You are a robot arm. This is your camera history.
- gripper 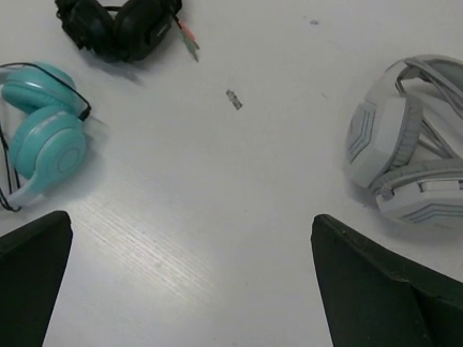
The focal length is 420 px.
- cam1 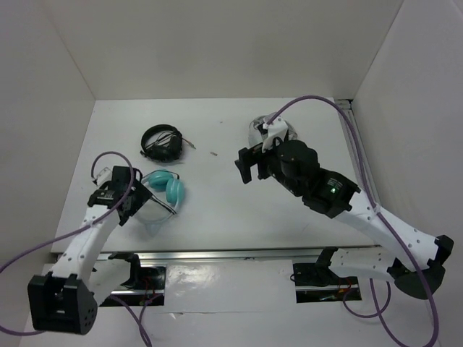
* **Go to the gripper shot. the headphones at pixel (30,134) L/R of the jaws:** left
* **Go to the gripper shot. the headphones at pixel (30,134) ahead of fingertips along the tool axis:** 0.231 metres
